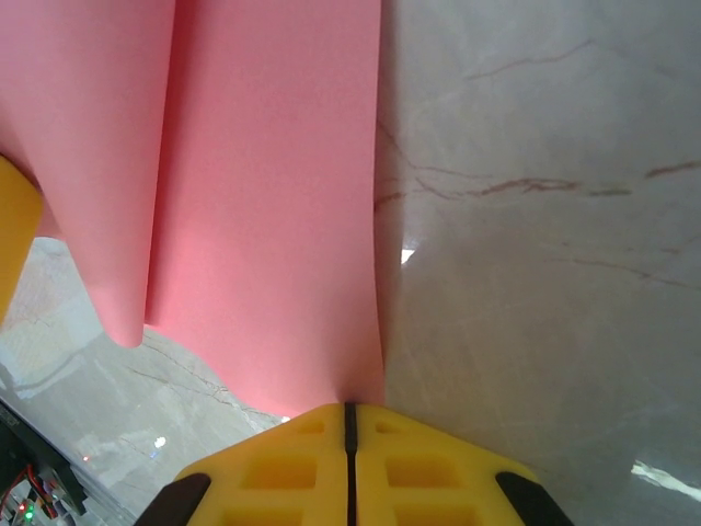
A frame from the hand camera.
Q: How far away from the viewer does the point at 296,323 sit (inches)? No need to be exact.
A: 3
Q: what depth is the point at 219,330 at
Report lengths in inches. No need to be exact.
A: 4
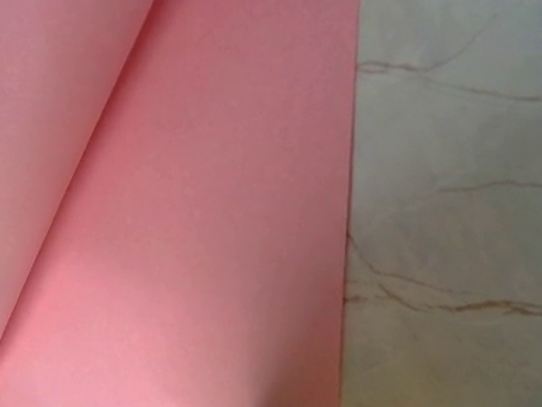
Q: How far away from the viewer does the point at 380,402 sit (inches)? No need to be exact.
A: 3
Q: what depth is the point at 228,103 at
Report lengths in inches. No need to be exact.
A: 3
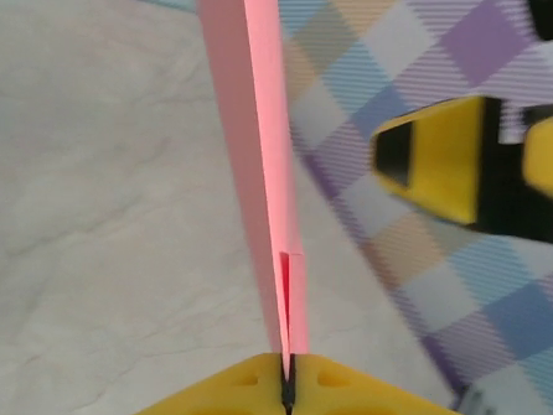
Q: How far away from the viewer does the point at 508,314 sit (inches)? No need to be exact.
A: 27
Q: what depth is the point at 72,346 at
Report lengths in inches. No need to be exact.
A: 14
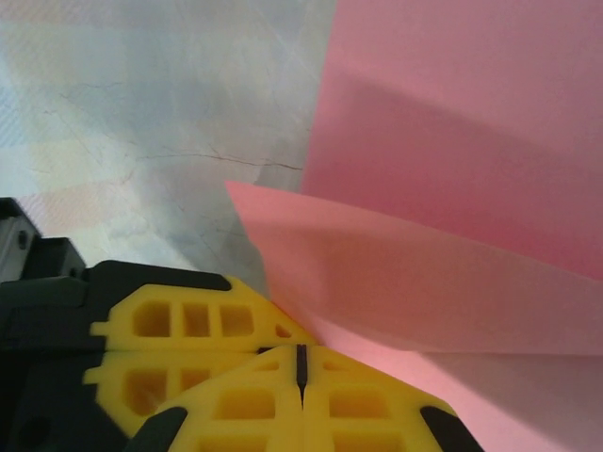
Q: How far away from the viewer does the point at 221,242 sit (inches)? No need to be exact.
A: 6
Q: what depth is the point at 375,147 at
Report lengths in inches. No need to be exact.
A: 3
